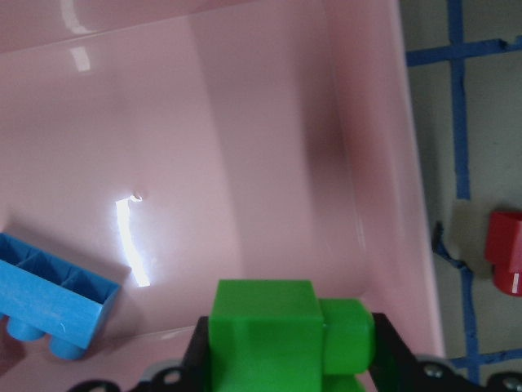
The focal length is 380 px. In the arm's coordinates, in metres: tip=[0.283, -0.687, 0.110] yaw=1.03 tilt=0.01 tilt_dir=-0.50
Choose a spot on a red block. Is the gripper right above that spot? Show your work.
Red block: at (504, 233)
Spot straight below the gripper: (290, 332)
Error right in the image ≈ 0.153 m
Error up in the image ≈ 0.017 m
Image right, in the arm's axes = (cos(yaw), sin(yaw)) = (cos(1.03), sin(1.03)) = (0.515, 0.857)
Image up, in the arm's axes = (-sin(yaw), cos(yaw)) = (-0.857, 0.515)
Move = error right × image right + error up × image up = 0.153 × (0.515, 0.857) + 0.017 × (-0.857, 0.515) = (0.064, 0.140) m
New position = tip + move = (0.283, -0.687) + (0.064, 0.140) = (0.347, -0.547) m
Distance to move = √(0.064² + 0.140²) = 0.154 m
Lined up (within 0.02 m)? 0.154 ≥ 0.02, so no
